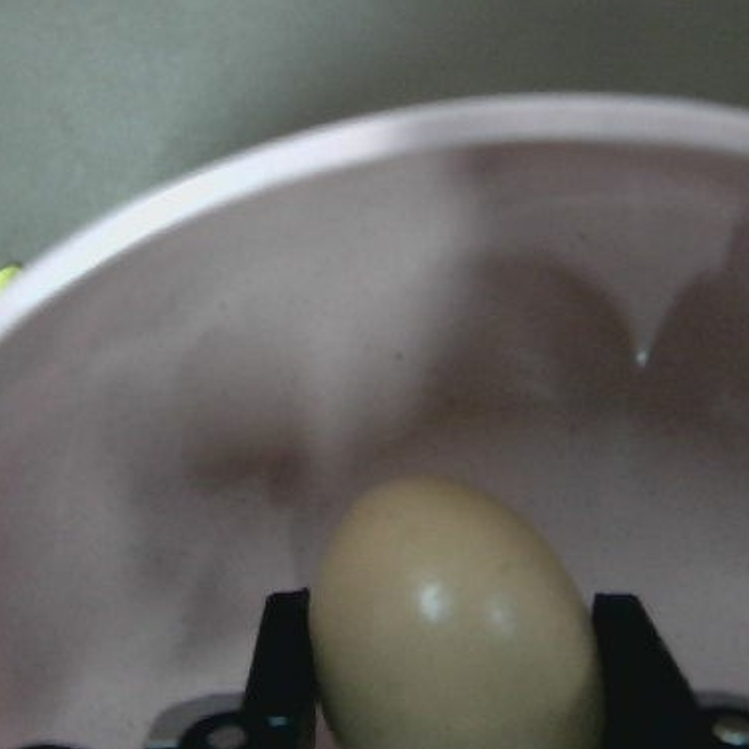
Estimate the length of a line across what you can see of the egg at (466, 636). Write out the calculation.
Actual span ≈ 3.9 cm
Endpoints: (312, 636), (592, 636)
Apparent span = 592 - 312 = 280 px
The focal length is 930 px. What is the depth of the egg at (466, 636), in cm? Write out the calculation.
Depth = focal length · actual span / apparent span = 930 · 3.9 / 280 = 13.0 cm
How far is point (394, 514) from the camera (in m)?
0.136
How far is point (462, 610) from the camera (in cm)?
12.5
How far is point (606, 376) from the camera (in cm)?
14.9
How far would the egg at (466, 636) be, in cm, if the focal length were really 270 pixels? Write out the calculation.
Depth = focal length · actual span / apparent span = 270 · 3.9 / 280 = 3.8 cm
